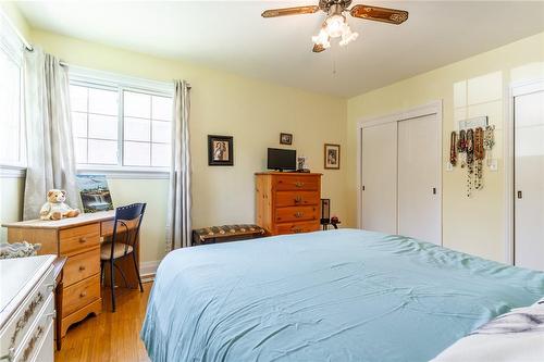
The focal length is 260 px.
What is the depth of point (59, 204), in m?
2.121
